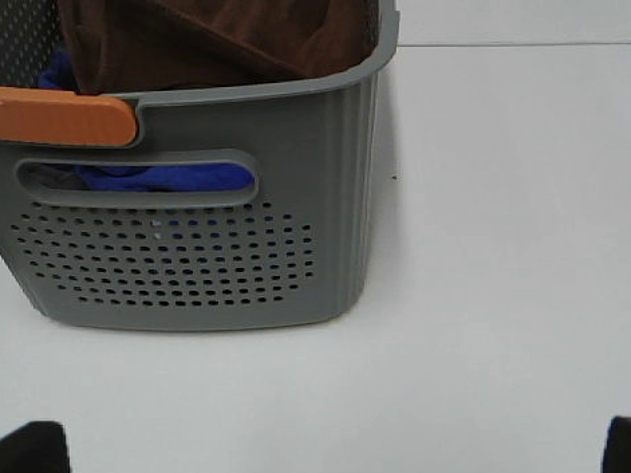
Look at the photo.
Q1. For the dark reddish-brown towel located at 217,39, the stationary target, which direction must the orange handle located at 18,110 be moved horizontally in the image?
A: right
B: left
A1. A

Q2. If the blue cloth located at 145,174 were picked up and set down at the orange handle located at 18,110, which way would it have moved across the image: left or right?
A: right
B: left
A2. B

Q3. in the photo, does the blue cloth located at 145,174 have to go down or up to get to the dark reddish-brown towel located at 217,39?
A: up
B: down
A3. A

